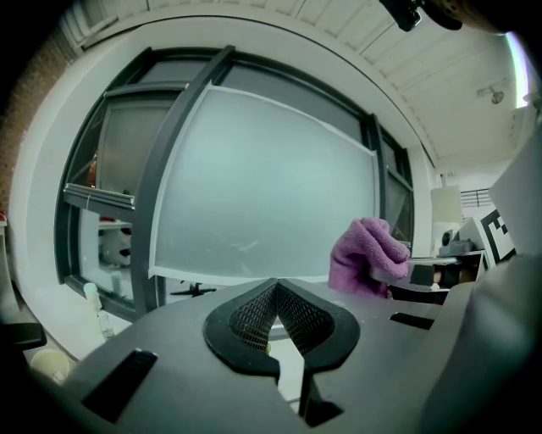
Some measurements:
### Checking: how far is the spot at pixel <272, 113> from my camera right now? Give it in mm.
762

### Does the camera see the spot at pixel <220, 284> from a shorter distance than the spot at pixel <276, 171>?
yes

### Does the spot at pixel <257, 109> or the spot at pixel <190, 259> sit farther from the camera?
spot at pixel <257, 109>

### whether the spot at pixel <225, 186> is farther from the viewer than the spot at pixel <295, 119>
no

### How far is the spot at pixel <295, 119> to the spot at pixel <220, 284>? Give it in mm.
1207

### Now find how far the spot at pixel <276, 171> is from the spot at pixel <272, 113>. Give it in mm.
461

